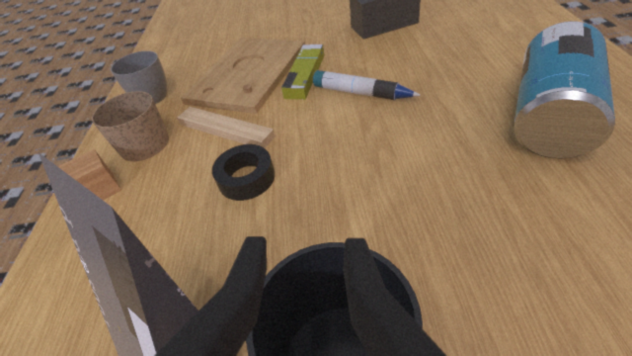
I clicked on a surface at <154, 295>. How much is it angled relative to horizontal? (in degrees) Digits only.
90
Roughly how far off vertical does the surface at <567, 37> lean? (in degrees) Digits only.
79
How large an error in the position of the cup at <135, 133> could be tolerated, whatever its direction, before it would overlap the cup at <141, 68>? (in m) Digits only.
0.038
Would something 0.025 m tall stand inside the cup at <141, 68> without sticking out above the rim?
yes
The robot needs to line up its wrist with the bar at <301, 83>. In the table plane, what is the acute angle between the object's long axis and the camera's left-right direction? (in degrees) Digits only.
77
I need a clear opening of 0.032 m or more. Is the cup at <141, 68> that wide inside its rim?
yes
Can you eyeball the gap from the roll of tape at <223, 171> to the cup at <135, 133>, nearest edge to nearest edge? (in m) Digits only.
0.084
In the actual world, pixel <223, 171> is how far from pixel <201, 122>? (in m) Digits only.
0.100
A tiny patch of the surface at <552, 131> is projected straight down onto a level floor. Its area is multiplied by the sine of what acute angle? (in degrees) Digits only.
0
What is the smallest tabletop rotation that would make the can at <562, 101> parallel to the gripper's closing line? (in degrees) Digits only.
66
